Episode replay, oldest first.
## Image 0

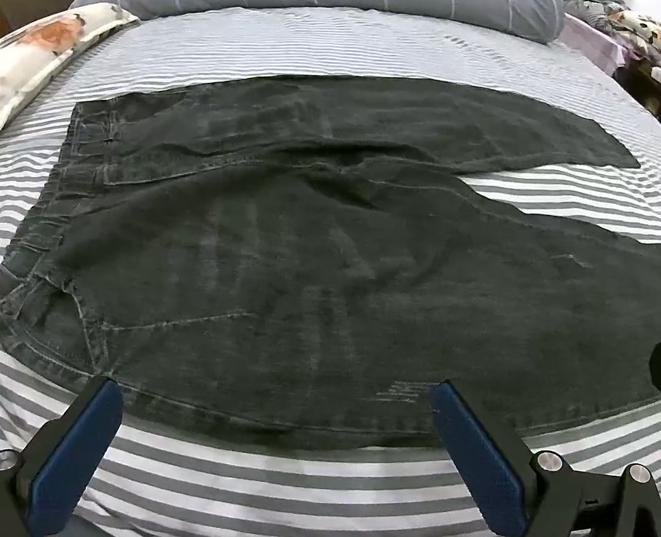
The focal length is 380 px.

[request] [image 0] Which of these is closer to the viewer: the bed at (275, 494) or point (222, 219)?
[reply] The bed at (275, 494).
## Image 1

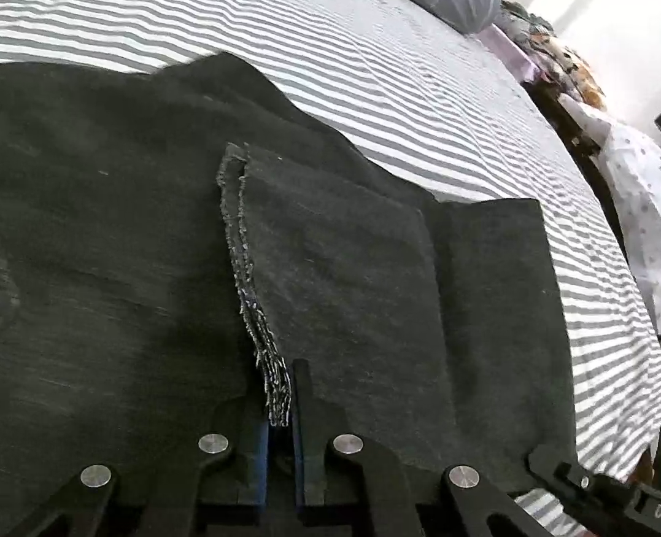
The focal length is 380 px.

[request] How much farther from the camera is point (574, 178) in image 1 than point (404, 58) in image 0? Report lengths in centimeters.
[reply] 11.9 centimetres.
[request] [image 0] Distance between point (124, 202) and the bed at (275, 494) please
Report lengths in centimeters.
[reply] 23.6 centimetres.
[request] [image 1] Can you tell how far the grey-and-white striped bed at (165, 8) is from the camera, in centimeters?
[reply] 23.5 centimetres.
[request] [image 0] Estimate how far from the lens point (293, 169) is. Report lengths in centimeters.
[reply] 30.8 centimetres.
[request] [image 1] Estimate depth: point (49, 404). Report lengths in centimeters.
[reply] 8.8 centimetres.
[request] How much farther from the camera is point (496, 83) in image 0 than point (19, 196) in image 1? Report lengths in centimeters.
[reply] 42.3 centimetres.
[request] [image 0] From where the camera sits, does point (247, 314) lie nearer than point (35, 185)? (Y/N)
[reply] Y.
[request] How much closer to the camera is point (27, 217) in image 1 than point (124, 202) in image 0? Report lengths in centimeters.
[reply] 15.3 centimetres.
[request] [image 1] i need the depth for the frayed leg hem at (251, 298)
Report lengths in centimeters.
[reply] 13.3 centimetres.
